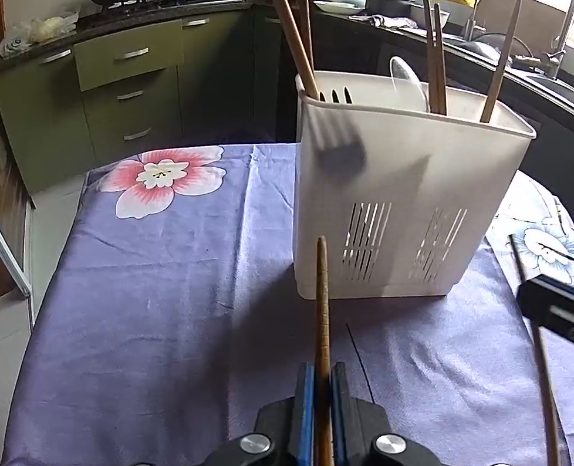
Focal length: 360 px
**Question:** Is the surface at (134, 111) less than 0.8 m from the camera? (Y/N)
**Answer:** N

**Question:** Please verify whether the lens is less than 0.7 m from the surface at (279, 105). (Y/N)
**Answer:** N

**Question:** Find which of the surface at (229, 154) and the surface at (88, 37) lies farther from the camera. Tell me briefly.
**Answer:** That's the surface at (88, 37).

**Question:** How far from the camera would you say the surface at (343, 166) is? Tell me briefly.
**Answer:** Close to 0.20 m.

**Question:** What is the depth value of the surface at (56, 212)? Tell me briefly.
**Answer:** The camera is 1.55 m from the surface at (56, 212).

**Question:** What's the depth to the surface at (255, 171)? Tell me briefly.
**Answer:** Around 0.42 m.

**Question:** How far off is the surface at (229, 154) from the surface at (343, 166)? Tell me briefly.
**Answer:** I get 0.28 m.

